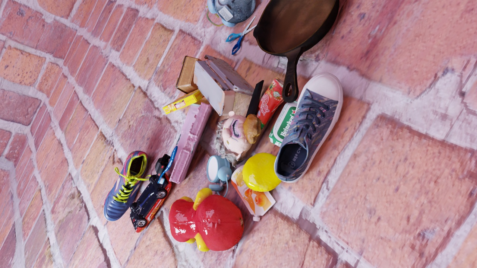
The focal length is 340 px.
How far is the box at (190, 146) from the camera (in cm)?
98.6
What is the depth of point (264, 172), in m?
0.723
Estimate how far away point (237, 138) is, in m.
0.754
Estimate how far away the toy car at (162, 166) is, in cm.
101.0
